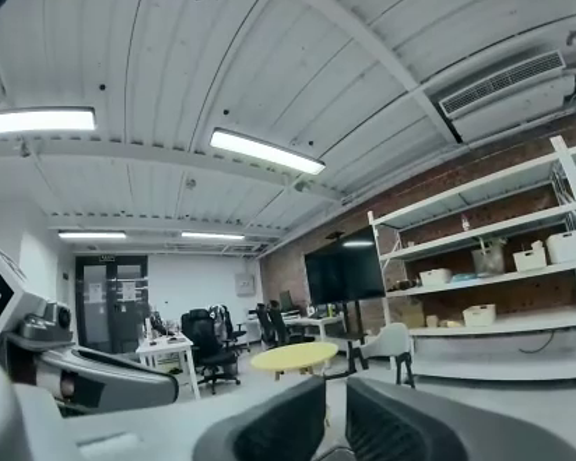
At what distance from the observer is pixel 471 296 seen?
65.52 inches

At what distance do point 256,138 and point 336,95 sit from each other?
85.2 cm

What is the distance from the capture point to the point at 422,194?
242.1 cm

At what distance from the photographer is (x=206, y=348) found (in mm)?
2851

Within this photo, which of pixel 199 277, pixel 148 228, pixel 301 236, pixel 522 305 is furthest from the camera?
pixel 199 277

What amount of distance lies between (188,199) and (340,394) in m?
3.608

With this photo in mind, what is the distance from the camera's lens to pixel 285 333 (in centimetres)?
292.4

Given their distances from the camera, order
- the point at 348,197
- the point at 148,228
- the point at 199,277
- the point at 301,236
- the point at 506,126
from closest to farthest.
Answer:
the point at 506,126 < the point at 348,197 < the point at 148,228 < the point at 301,236 < the point at 199,277

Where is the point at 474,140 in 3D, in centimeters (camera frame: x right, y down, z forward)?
(200.0, -114.9, 178.7)

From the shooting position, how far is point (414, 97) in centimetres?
163.1

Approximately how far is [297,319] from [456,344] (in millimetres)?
2719

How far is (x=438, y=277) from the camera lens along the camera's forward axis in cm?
160.2

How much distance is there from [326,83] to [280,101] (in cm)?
45.9

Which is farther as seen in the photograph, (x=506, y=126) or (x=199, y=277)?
(x=199, y=277)

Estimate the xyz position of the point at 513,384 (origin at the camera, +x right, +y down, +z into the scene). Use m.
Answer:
(1.861, 1.235, 0.814)

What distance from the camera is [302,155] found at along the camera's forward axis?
2.246 m

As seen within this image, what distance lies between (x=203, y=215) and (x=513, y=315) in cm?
495.2

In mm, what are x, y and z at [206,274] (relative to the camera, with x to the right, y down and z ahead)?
(-2209, 1105, 5574)

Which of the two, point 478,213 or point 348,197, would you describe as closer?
point 478,213

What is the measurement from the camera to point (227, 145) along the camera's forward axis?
1.988 metres

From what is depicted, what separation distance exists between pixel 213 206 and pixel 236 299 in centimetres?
290.3

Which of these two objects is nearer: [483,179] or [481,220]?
[483,179]

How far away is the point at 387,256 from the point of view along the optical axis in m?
2.072
